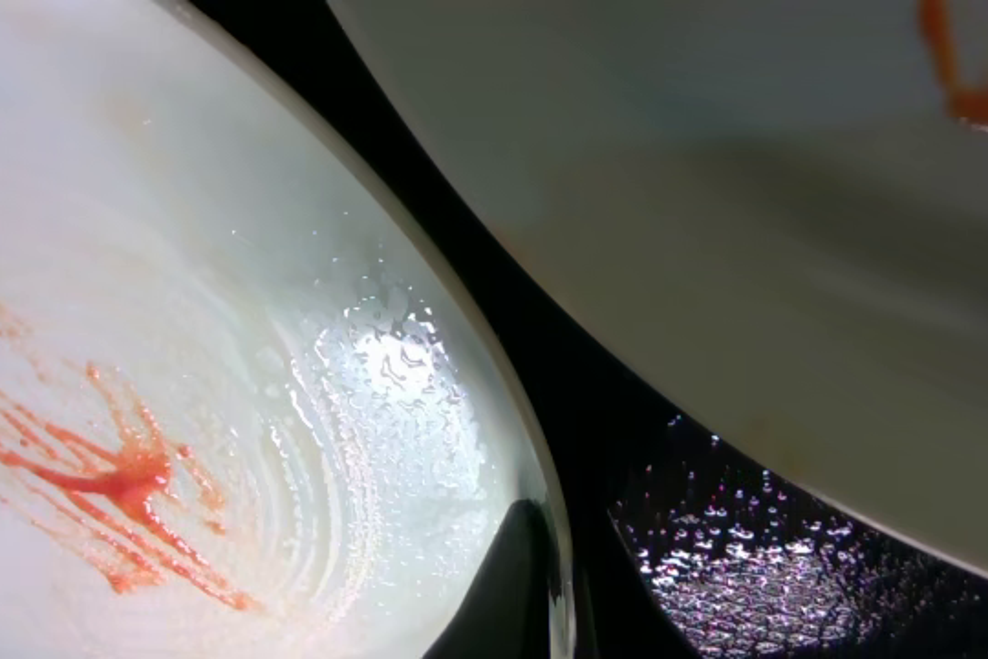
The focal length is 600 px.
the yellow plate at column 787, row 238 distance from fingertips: 6 cm
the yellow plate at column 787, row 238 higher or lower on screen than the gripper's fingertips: higher
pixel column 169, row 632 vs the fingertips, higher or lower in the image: lower
